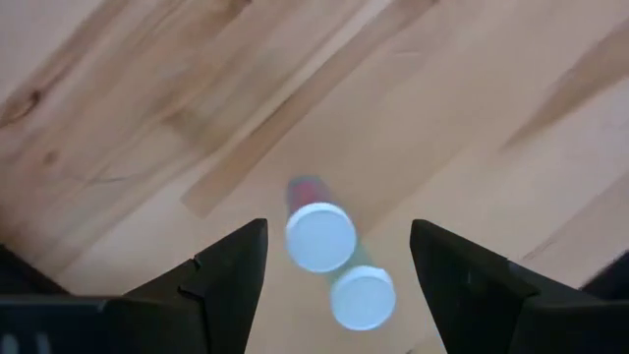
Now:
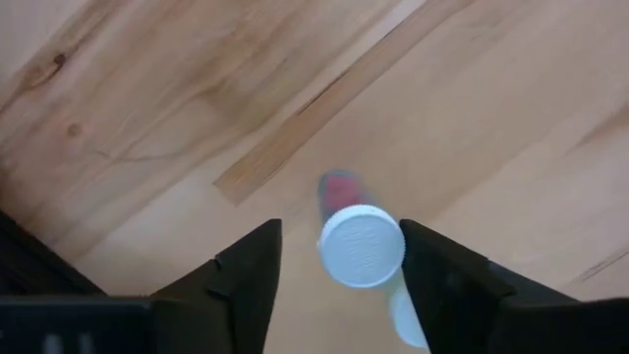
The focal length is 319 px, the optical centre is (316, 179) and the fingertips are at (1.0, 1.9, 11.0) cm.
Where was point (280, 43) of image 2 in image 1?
[233, 74]
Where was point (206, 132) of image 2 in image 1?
[172, 153]
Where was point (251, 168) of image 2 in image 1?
[214, 183]
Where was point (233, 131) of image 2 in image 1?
[196, 151]
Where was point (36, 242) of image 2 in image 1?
[18, 260]
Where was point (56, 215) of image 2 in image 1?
[37, 235]
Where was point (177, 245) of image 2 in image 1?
[150, 256]
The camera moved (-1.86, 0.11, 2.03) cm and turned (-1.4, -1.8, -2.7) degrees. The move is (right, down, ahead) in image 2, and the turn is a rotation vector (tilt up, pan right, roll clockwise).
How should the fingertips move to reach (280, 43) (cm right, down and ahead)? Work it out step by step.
In image 1: (233, 74)
Lens distortion: small
Corrected for the turn = (233, 74) rotated by (1.4, 1.8, 2.7) degrees = (248, 63)
Parallax in x = 248 - 280 = -32 px
Pixels from centre = 248 - 316 = -68 px
Depth = (focal length · move right - pixels from centre · move ahead) / parallax = (319 · (-1.86) - (-68) · 2.03) / (-32) = (-593.34 - (-138.04)) / (-32) = -455.3 / (-32) = 14.2 cm
Right of the camera = (x - centre x) · depth / focal length = (280 - 316) · 14.2 / 319 = -1.6 cm
Down from the camera = (y - centre y) · depth / focal length = (43 - 179) · 14.2 / 319 = -6.1 cm
From the fingertips = (right, down, depth) - fingertips = (-1.6, -6.1, 14.2) - (1.0, 1.9, 11.0) = (-2.6, -8.0, 3.2) cm
Between the fingers? no
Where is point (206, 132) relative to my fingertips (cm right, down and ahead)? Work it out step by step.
In image 1: (172, 153)
Lens distortion: small
Corrected for the turn = (172, 153) rotated by (1.4, 1.8, 2.7) degrees = (185, 139)
Parallax in x = 185 - 206 = -21 px
Pixels from centre = 185 - 316 = -131 px
Depth = (focal length · move right - pixels from centre · move ahead) / parallax = (319 · (-1.86) - (-131) · 2.03) / (-21) = (-593.34 - (-265.93)) / (-21) = -327.41 / (-21) = 15.6 cm
Right of the camera = (x - centre x) · depth / focal length = (206 - 316) · 15.6 / 319 = -5.4 cm
Down from the camera = (y - centre y) · depth / focal length = (132 - 179) · 15.6 / 319 = -2.3 cm
From the fingertips = (right, down, depth) - fingertips = (-5.4, -2.3, 15.6) - (1.0, 1.9, 11.0) = (-6.4, -4.2, 4.6) cm
Between the fingers? no
